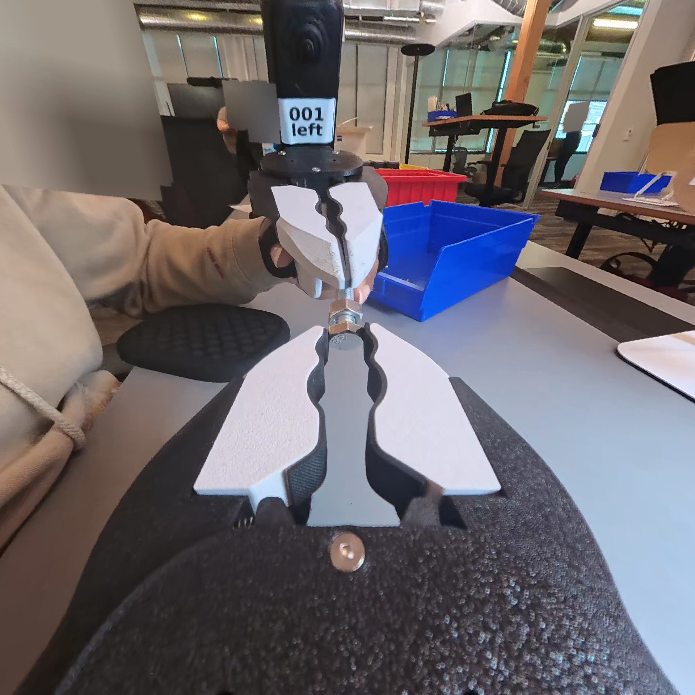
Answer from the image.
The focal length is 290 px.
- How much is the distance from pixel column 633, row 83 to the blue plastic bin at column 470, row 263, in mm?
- About 5399mm.
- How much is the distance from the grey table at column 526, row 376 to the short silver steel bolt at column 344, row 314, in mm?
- About 253mm.
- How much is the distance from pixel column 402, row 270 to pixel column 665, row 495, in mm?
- About 441mm.
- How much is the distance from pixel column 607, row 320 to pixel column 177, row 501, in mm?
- About 518mm.
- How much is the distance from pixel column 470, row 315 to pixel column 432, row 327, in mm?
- About 68mm.
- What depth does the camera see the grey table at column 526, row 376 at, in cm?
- About 30.0cm.
